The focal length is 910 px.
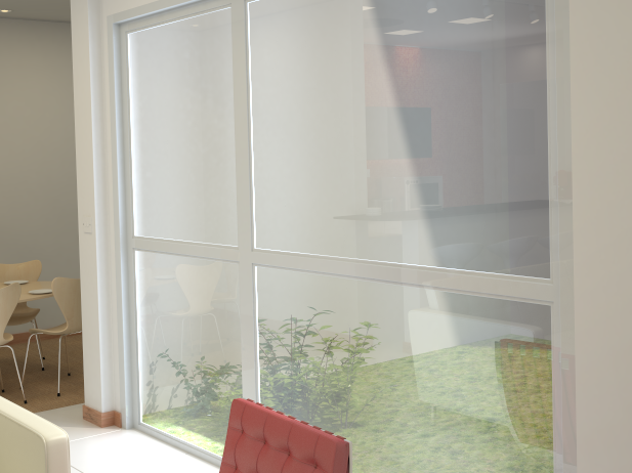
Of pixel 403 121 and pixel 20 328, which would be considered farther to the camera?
pixel 20 328

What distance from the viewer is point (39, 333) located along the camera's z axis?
7.08 metres

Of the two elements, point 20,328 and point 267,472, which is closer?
point 267,472

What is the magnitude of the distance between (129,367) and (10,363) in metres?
2.50

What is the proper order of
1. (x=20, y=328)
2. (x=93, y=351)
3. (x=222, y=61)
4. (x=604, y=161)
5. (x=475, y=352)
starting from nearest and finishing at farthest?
(x=604, y=161) < (x=475, y=352) < (x=222, y=61) < (x=93, y=351) < (x=20, y=328)

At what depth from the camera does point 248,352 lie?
194 inches

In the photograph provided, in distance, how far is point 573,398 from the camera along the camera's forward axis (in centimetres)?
334

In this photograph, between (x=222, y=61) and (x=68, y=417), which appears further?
(x=68, y=417)

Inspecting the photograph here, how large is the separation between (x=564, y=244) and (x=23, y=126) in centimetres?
668

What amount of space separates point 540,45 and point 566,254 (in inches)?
30.5

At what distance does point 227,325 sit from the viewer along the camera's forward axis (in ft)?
16.7

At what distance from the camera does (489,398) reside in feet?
12.2

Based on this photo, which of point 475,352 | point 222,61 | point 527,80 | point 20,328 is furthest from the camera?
point 20,328

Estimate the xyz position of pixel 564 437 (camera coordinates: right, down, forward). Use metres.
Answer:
(0.89, 0.72, 3.38)

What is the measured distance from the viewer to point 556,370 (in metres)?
3.44

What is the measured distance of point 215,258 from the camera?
5.11 meters

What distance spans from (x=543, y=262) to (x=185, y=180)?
248 cm

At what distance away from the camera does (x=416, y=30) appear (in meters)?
3.84

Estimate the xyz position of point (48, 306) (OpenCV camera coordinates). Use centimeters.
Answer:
(-269, 71, 900)

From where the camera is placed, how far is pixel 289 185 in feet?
15.0

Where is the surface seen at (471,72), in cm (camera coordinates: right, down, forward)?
(62, -66, 363)

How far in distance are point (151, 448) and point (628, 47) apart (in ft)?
12.3

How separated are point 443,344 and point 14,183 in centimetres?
602
